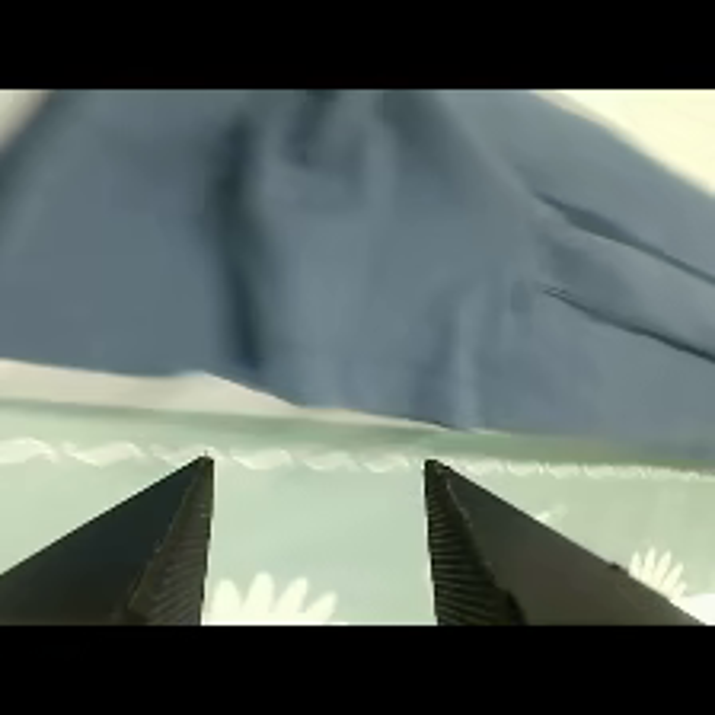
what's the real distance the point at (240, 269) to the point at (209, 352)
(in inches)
approximately 1.4 in
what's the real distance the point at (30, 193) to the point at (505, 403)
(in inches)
approximately 10.3 in
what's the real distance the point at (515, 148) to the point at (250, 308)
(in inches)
approximately 6.3 in
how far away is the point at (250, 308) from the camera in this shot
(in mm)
approximately 316 mm
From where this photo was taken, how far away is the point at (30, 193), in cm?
approximately 26.5 cm
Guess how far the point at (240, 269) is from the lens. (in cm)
approximately 31.0 cm
